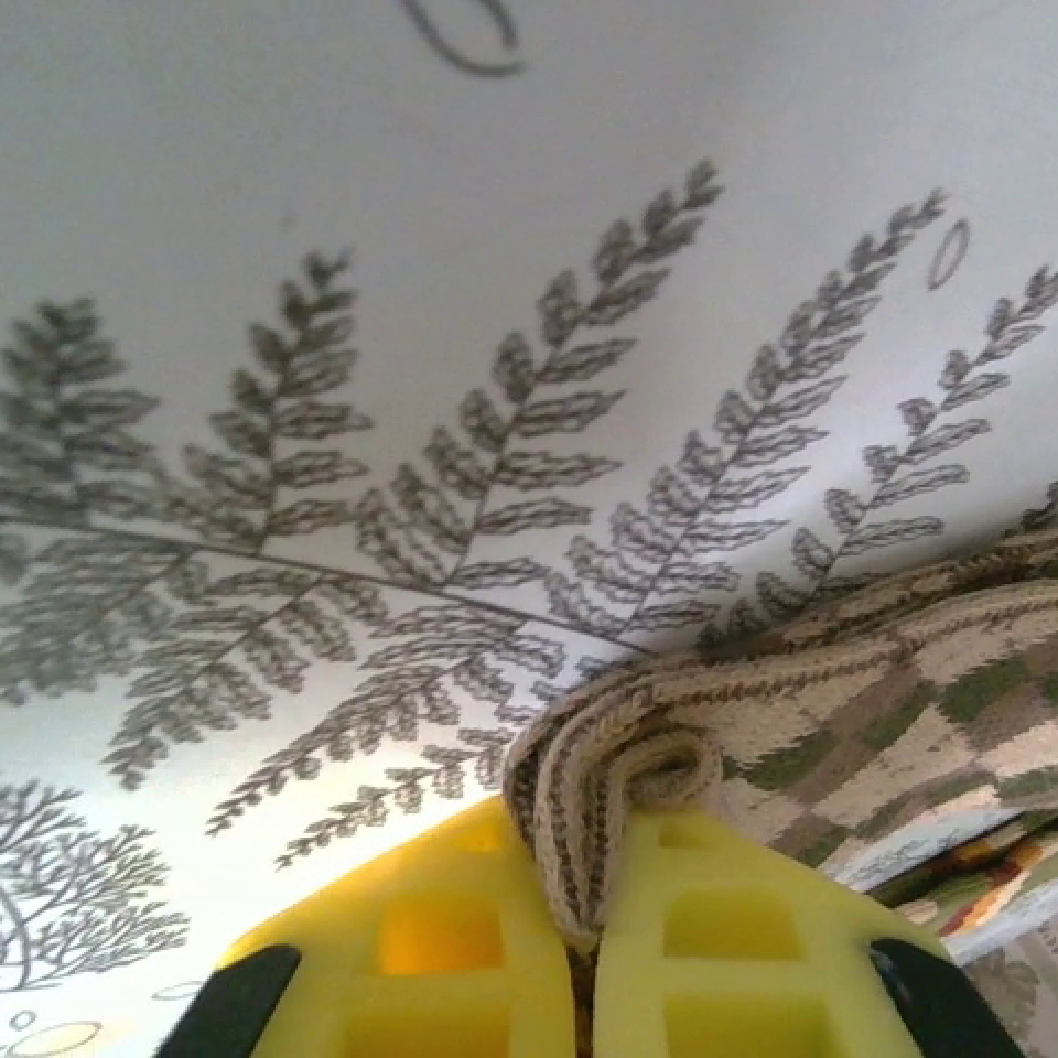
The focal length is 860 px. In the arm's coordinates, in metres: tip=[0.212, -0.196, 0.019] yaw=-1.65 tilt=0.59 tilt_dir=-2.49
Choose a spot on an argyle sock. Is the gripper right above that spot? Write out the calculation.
Argyle sock: pixel (959, 684)
Going straight down, the gripper lands at: (556, 779)
Gap right in the image ~ 0.046 m
Gap up in the image ~ 0.008 m
Image right, in the arm's axes = (cos(yaw), sin(yaw)) = (cos(-1.65), sin(-1.65)) = (-0.079, -0.997)
Image up, in the arm's axes = (-sin(yaw), cos(yaw)) = (0.997, -0.079)
Move = gap right * image right + gap up * image up = 0.046 * (-0.079, -0.997) + 0.008 * (0.997, -0.079) = (0.004, -0.046) m
Goal = tip + move = (0.212, -0.196) + (0.004, -0.046) = (0.216, -0.242) m
Distance to move = sqrt(0.004**2 + (-0.046)**2) = 0.046 m
Lined up (within 0.02 m)? 0.046 >= 0.02, so no
